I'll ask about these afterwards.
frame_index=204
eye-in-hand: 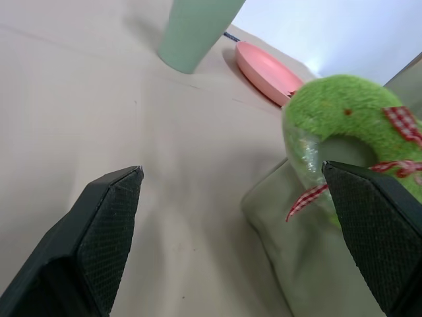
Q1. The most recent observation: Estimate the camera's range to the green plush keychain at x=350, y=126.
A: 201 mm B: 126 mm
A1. B

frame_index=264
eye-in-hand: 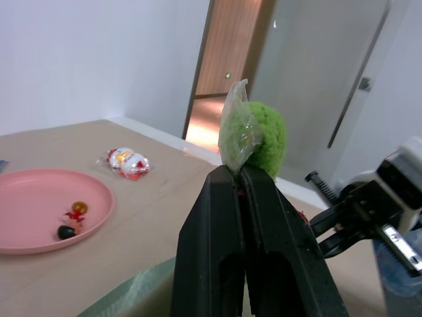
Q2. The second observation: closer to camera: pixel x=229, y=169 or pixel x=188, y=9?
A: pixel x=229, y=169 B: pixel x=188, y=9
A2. A

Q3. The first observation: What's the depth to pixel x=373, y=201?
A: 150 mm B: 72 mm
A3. B

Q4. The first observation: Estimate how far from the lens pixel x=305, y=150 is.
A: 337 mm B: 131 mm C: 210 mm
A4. B

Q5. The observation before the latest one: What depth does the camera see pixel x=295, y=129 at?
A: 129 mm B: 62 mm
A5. A

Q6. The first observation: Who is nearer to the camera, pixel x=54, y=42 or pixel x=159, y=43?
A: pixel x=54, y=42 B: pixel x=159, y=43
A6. A

